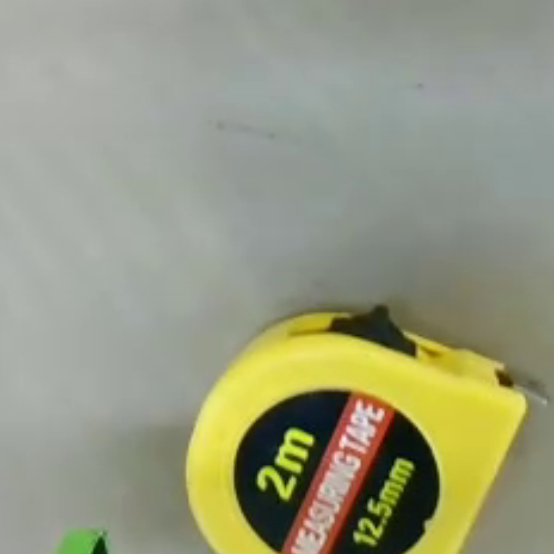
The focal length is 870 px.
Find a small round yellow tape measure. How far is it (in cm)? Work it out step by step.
Location: (354, 435)
Edge pixels: (211, 394), (474, 519)
Size in pixels = sqrt((474 - 211)**2 + (519 - 394)**2) = 291 px
True size ~ 5.5 cm
Distance from the camera = focal length * true size / size in pixels = 870 * 5.5 / 291 = 16.4 cm
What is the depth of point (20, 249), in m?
0.177
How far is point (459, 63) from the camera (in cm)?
16.2
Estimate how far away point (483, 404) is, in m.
0.155
